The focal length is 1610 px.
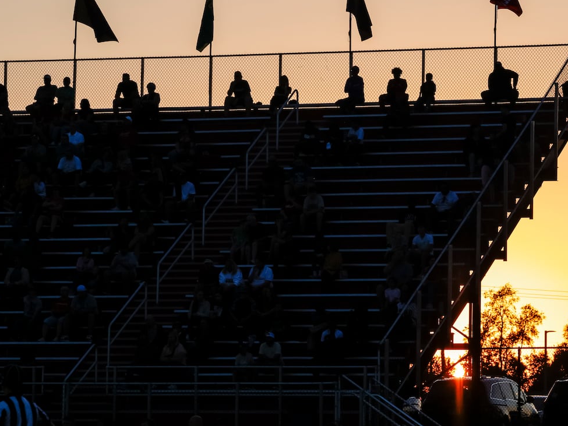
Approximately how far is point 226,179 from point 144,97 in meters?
3.79

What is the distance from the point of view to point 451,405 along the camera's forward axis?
27.7 m

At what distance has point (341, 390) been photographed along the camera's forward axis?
23.4m

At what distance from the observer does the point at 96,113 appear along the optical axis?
35.7 metres

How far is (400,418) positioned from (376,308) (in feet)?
12.9

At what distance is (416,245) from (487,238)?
190cm

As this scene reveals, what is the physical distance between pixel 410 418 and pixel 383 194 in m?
7.47

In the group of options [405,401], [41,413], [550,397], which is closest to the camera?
[41,413]

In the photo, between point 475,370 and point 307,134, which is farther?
point 307,134

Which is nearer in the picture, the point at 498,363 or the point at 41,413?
the point at 41,413

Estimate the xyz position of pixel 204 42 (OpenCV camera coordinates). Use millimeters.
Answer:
(-1825, -3891, 36765)

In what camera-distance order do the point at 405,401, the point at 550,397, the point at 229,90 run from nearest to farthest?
the point at 405,401 → the point at 550,397 → the point at 229,90

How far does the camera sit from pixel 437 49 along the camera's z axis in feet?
111

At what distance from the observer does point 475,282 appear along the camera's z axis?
2811cm

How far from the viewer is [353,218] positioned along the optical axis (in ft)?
98.8

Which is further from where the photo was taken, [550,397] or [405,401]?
[550,397]

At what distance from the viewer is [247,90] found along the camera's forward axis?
3490 centimetres

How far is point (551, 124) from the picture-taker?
3177 cm

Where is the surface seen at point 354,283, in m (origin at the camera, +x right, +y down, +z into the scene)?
(1.23, 1.23, 28.06)

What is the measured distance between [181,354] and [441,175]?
734 cm

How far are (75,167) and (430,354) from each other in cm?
888

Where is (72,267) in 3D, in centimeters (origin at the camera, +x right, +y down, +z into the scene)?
(-390, 101, 2968)

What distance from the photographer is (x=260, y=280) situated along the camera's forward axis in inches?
1077
